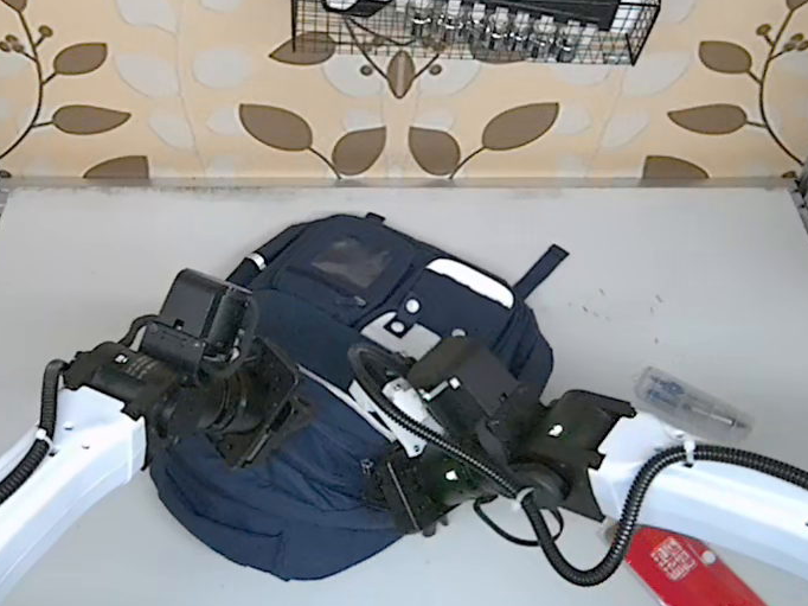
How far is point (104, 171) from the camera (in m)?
1.252
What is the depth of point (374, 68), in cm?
112.4
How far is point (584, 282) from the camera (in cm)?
112.0
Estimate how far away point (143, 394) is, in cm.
58.1
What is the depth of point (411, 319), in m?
0.984
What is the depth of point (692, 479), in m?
0.538
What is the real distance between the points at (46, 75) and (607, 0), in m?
0.708
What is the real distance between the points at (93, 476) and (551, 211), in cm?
83.4
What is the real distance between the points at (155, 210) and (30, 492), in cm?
76.1
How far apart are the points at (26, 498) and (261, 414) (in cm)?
25.6
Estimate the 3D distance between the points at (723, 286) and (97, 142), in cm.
85.9
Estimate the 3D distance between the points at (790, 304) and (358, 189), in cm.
58.5
